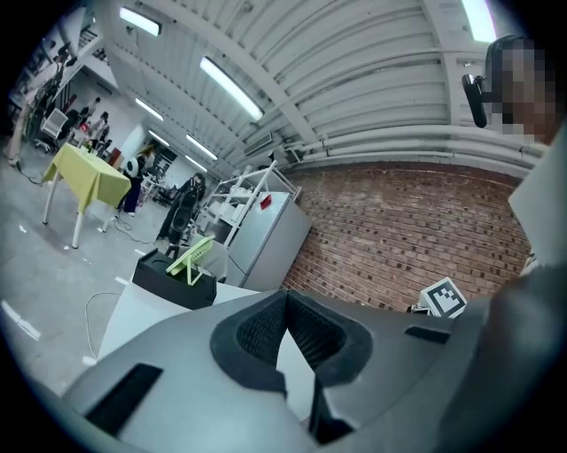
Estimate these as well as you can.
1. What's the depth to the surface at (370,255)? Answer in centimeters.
109.1 centimeters.
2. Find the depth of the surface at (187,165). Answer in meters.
4.164 meters.
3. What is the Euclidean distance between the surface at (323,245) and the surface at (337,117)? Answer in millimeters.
1757 millimeters.
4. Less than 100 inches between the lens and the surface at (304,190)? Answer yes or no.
Yes.
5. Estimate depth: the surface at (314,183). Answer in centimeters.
202.1 centimeters.
